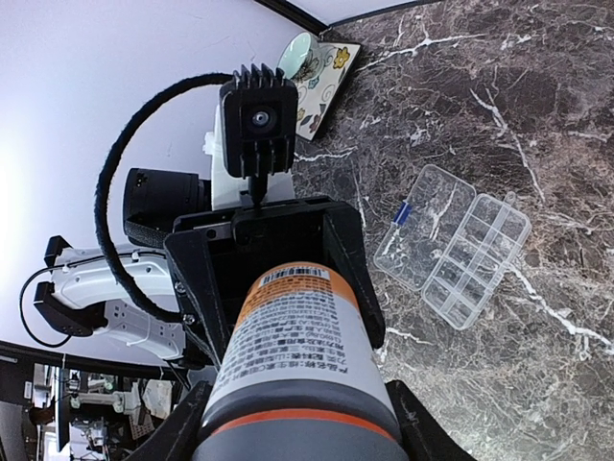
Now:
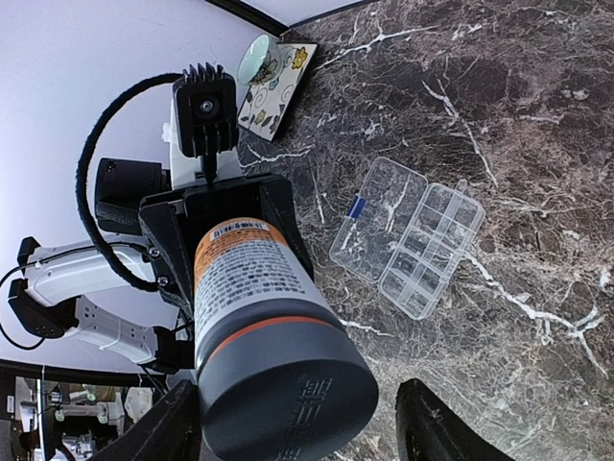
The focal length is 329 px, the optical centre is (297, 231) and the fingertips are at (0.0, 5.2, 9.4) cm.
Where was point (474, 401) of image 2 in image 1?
[509, 413]
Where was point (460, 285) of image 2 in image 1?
[503, 297]
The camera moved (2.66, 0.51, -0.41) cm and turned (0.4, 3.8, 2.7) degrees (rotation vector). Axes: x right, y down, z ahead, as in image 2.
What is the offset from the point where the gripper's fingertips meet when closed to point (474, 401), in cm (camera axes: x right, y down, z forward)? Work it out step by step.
Match in image 1: (509, 413)
Lens distortion: too large to triangulate
Depth ≈ 24.2 cm
Right of the camera ≈ 16.1 cm
Down from the camera ≈ 15.5 cm
Offset = (right, down, depth) - fingertips = (16.1, 15.5, 24.2) - (0.0, 5.2, 9.4) = (16.1, 10.3, 14.8) cm
Is that point where the fingertips would close? no
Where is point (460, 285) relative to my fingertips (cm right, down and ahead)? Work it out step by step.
Match in image 1: (503, 297)
Lens distortion: too large to triangulate
Depth ≈ 28.3 cm
Right of the camera ≈ 15.3 cm
Down from the camera ≈ 5.2 cm
Offset = (right, down, depth) - fingertips = (15.3, 5.2, 28.3) - (0.0, 5.2, 9.4) = (15.3, 0.0, 18.9) cm
Is that point where the fingertips would close? no
